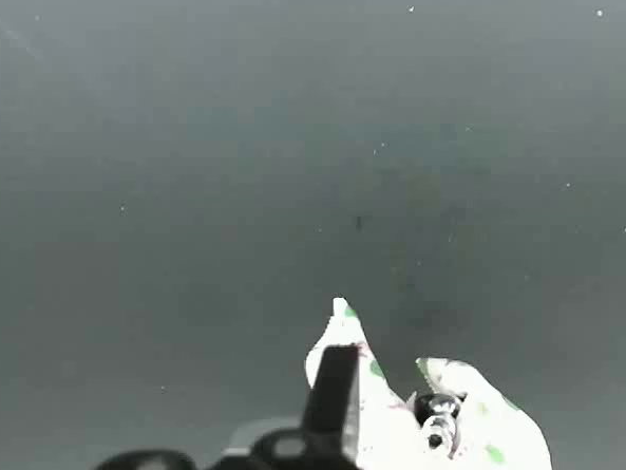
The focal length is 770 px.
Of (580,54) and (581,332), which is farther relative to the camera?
(581,332)

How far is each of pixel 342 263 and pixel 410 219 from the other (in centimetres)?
6.0

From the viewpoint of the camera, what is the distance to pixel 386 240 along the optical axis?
556 millimetres

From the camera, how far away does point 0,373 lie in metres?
0.63

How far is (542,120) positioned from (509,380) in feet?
0.67

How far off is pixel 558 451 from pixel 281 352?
9.46 inches

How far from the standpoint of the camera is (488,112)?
0.52 meters

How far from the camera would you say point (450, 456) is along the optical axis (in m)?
0.35

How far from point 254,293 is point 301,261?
0.144 ft

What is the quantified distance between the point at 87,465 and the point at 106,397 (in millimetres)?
69

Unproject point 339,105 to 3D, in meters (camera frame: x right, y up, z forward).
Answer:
(0.019, 0.086, 0.527)

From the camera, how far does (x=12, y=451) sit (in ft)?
2.15

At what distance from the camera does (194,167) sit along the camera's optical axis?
1.819 ft

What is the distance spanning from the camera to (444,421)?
0.36m

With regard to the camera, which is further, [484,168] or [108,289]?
[108,289]

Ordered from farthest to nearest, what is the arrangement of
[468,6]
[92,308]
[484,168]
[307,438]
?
[92,308] → [484,168] → [468,6] → [307,438]

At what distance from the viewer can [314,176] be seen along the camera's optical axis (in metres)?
0.55

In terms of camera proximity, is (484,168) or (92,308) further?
(92,308)

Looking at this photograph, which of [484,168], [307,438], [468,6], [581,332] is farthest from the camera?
[581,332]

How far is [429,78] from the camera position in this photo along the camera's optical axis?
0.51 meters

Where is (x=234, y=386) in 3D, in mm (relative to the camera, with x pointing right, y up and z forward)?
(-59, -118, 612)

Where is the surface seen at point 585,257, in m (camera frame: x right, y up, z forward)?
(0.198, -0.016, 0.544)

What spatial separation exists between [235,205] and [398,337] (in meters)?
0.15
